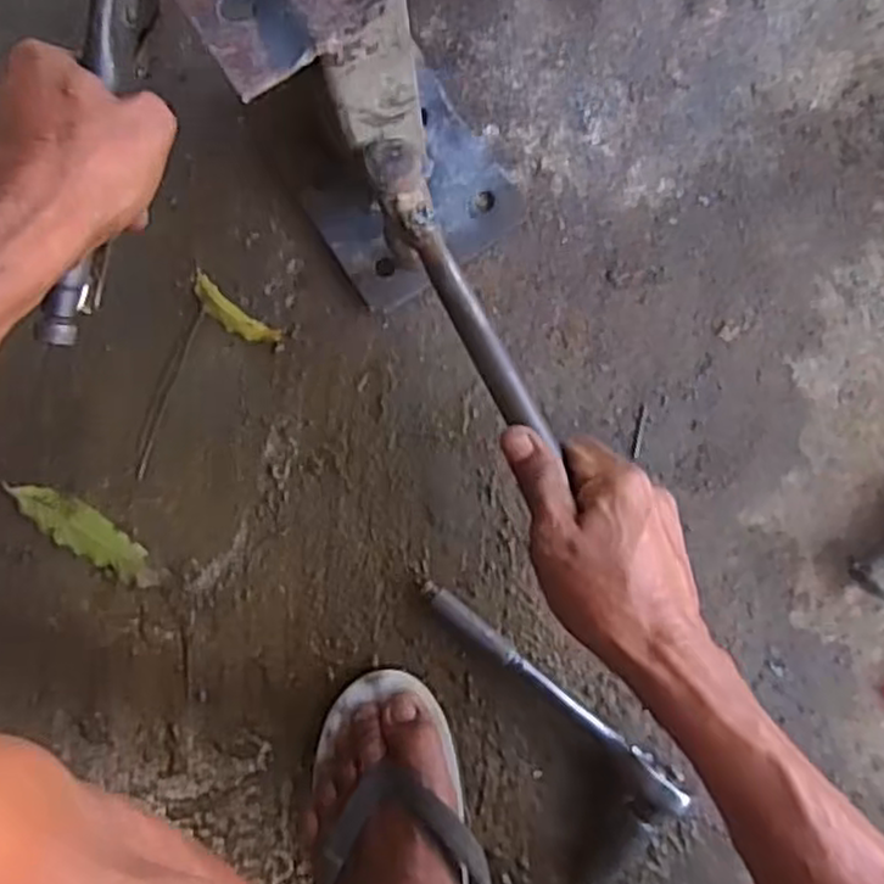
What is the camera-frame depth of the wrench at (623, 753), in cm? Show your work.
Edges: (429, 582), (674, 818)
Actual size across the line of sight ≈ 20.7 cm
Size in pixels = √((674 - 429)² + (818 - 582)²) = 340 px
Focal length ≈ 850 px
Distance = focal length × actual size / size in pixels = 850 × 20.7 / 340 = 51.8 cm
